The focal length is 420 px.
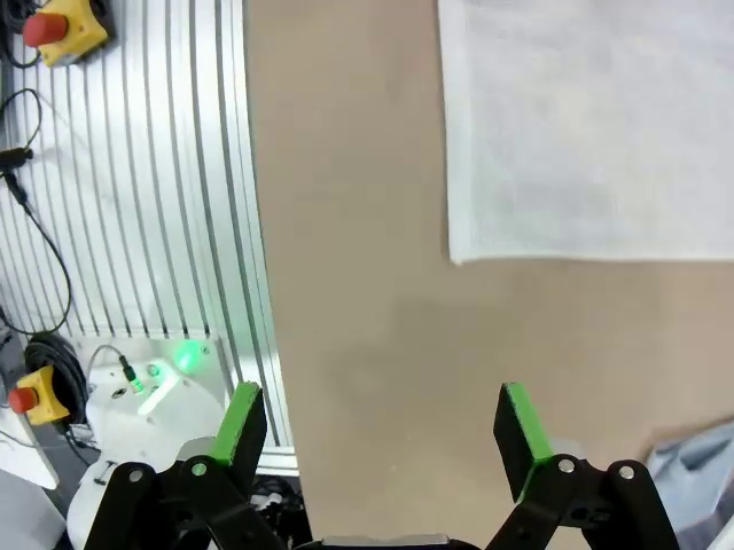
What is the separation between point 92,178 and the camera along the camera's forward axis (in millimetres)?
408

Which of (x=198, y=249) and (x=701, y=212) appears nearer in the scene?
(x=701, y=212)

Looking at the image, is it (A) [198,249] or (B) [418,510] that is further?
(A) [198,249]

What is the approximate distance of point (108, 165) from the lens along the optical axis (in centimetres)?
40.2

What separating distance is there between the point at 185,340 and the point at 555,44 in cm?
48.2

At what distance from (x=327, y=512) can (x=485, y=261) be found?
0.998 ft

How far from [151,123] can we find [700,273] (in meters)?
0.553

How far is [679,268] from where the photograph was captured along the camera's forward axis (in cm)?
27.4

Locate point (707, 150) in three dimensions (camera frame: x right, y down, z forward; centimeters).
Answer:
(26.6, -10.6, 23.7)

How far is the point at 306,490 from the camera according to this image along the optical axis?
0.378 meters

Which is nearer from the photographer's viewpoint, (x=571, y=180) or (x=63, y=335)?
(x=571, y=180)

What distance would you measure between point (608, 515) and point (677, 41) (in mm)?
321

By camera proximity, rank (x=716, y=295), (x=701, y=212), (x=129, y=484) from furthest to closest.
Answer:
(x=716, y=295) > (x=701, y=212) > (x=129, y=484)

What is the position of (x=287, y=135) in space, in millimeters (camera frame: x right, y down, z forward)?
(-54, -97, 256)

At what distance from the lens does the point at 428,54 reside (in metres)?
0.233

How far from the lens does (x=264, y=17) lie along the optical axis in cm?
22.6

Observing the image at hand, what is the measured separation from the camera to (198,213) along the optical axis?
419 millimetres

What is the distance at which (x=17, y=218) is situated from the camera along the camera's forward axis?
0.431 meters

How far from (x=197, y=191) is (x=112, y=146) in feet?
0.416

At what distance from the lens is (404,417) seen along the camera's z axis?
1.096 feet

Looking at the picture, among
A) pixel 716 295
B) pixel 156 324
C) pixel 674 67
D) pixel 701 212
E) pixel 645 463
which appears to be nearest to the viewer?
pixel 674 67

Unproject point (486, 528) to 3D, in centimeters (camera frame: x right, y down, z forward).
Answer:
(13.0, 27.1, 39.3)

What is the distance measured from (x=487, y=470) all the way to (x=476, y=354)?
134mm
